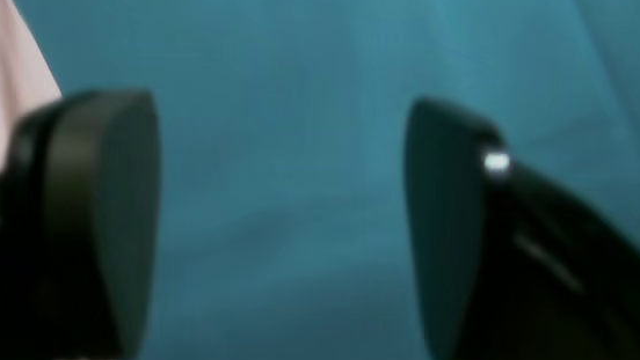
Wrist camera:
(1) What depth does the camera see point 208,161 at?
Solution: 25.2 cm.
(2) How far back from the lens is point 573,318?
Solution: 7.5 cm.
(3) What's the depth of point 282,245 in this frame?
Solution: 24.4 cm.
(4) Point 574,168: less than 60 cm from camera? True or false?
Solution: True.
